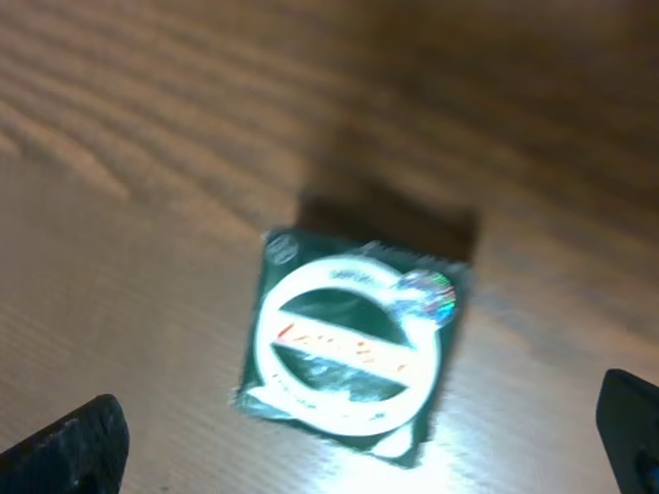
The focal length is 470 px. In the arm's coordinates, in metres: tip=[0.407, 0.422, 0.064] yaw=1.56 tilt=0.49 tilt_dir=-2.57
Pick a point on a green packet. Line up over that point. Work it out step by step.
Green packet: pixel (359, 301)
Spot straight below the gripper: (389, 368)
Offset right in the image: about -0.009 m
Offset up in the image: about 0.019 m
Image right, in the arm's axes = (cos(yaw), sin(yaw)) = (cos(1.56), sin(1.56)) = (0.011, 1.000)
Image up, in the arm's axes = (-sin(yaw), cos(yaw)) = (-1.000, 0.011)
Move = offset right * image right + offset up * image up = -0.009 * (0.011, 1.000) + 0.019 * (-1.000, 0.011) = (-0.019, -0.009) m
Target = tip + move = (0.407, 0.422) + (-0.019, -0.009) = (0.388, 0.413) m
Length of the move = sqrt((-0.019)^2 + (-0.009)^2) = 0.021 m
Lined up already (within 0.02 m)? 0.021 >= 0.02, so no
